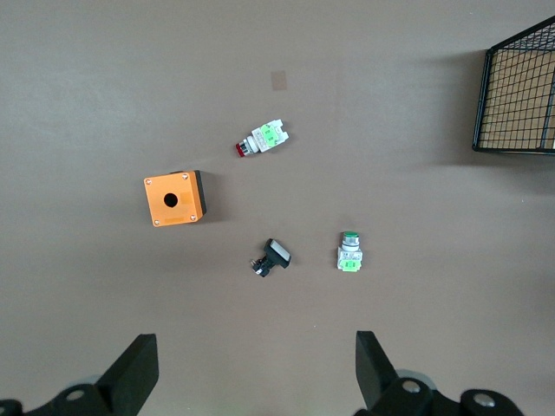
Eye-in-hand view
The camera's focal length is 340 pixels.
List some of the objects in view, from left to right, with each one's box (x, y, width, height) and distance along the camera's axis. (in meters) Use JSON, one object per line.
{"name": "orange box", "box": [144, 171, 62, 56], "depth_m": 0.529}
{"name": "black wire basket", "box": [473, 16, 82, 138], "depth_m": 0.512}

